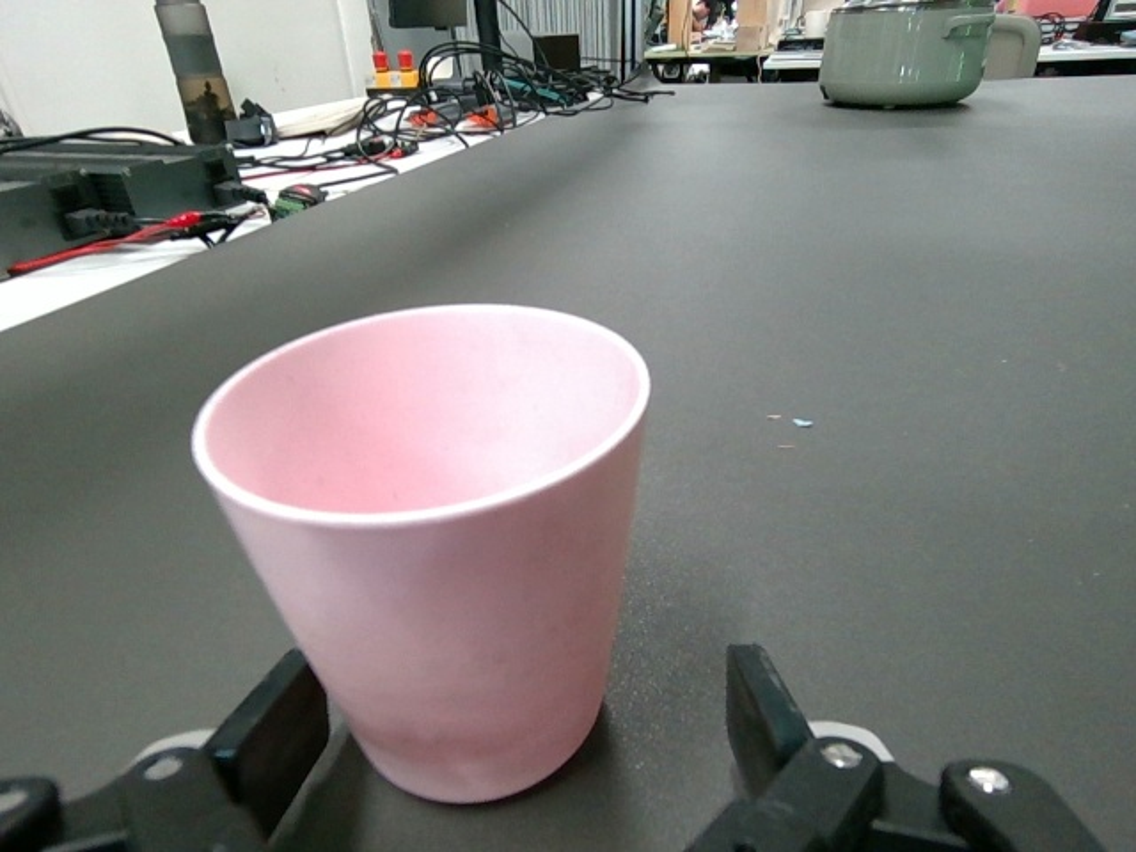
Measured end to end, the pink cup near (419, 471) is approximately 10 cm.
The real-world width of the pink cup near (419, 471) is close to 6 cm.
From the look of it, the pot near (893, 52) is 102 cm from the camera.
